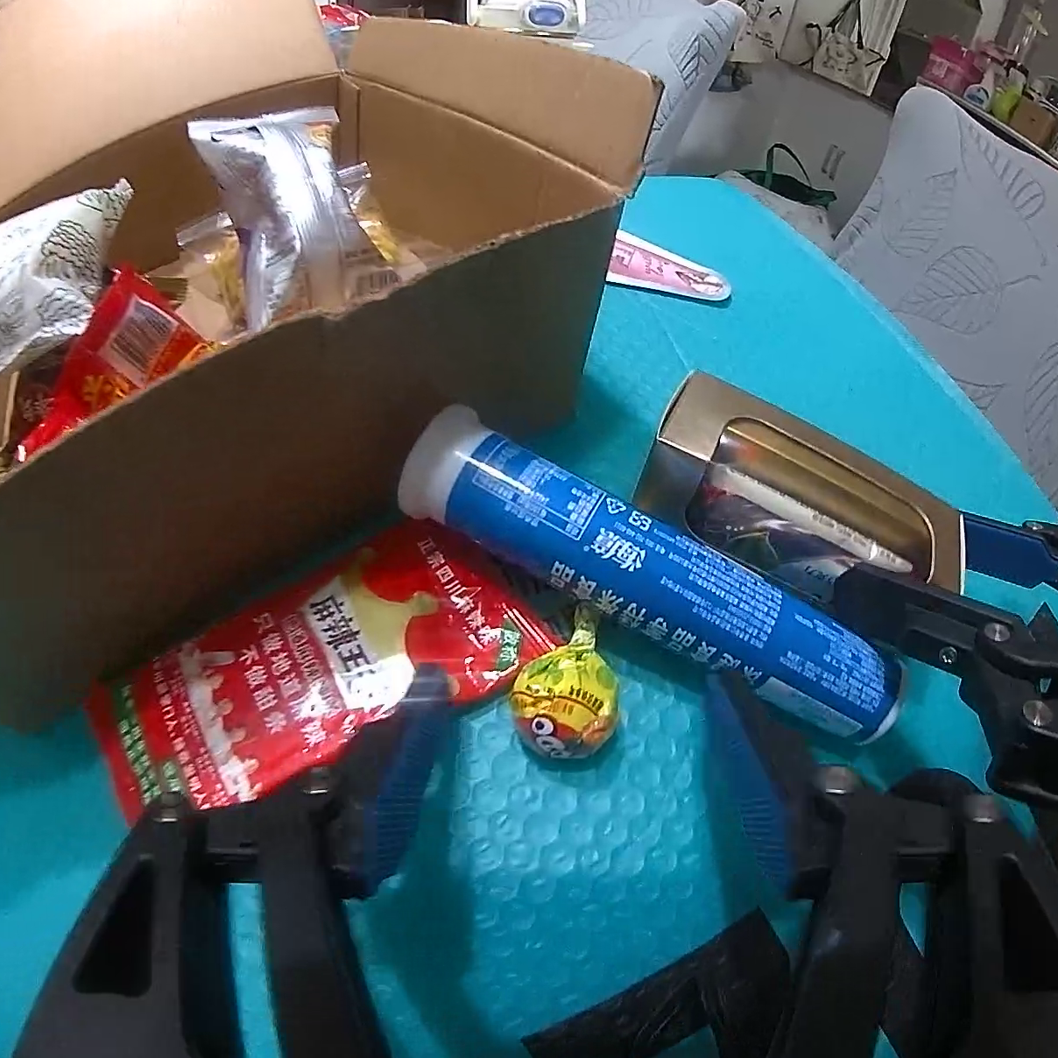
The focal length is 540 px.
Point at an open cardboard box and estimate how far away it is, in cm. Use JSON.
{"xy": [250, 466], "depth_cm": 9.8}
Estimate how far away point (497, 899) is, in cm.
10.4
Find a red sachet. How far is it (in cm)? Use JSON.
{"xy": [293, 667], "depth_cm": 11.9}
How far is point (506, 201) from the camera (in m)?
0.161
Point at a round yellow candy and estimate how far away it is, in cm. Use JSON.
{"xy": [565, 701], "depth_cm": 11.3}
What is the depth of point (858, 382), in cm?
23.3
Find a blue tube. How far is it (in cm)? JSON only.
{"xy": [652, 579], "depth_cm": 12.1}
